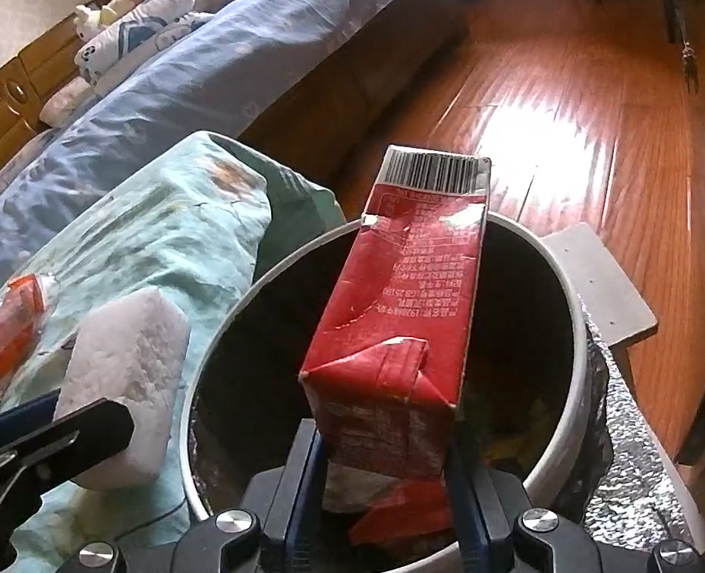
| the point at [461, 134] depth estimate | 115 centimeters |
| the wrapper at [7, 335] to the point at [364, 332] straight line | 35 centimeters |
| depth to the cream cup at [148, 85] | Not in frame |
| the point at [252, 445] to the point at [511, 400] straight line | 16 centimeters |
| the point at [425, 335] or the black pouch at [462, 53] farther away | Not in the image |
